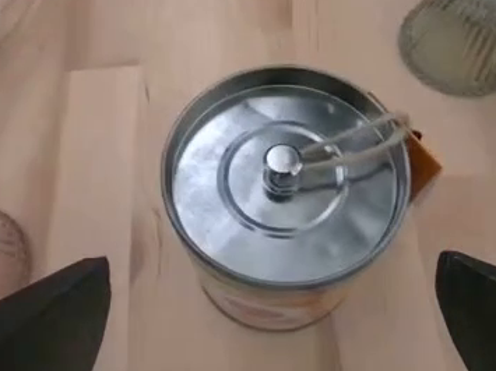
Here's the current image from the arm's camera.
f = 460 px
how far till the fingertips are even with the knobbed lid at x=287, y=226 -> 27 mm
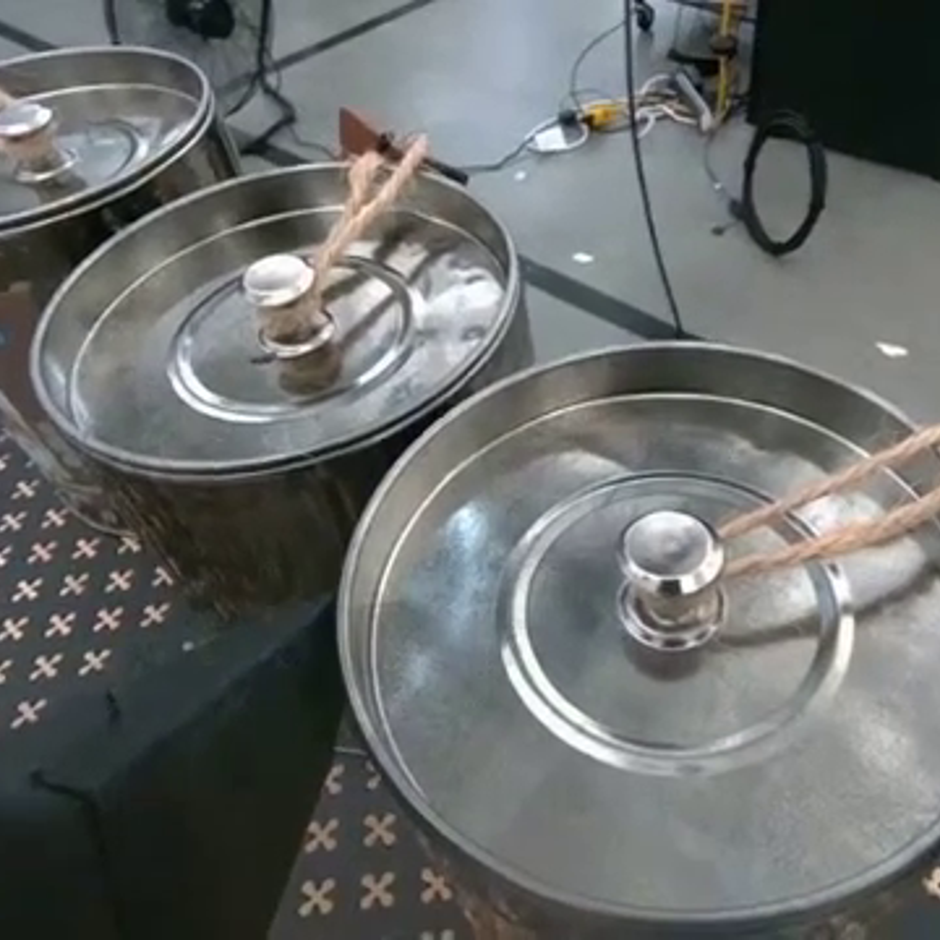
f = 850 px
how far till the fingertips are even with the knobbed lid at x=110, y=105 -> 104 mm
